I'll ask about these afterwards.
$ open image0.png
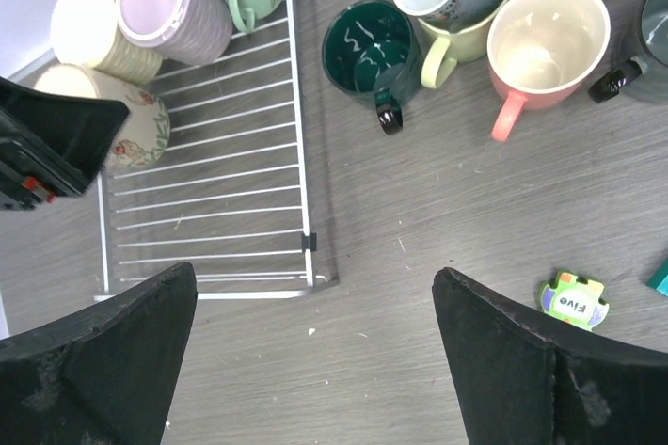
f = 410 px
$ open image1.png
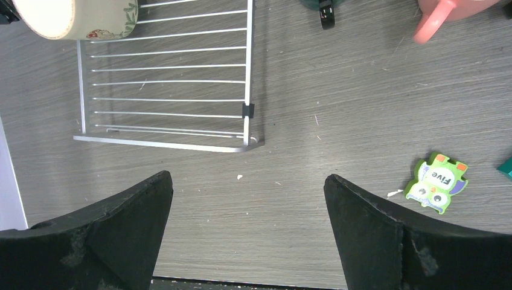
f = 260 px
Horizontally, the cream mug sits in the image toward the left.
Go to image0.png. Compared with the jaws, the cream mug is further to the right in the image.
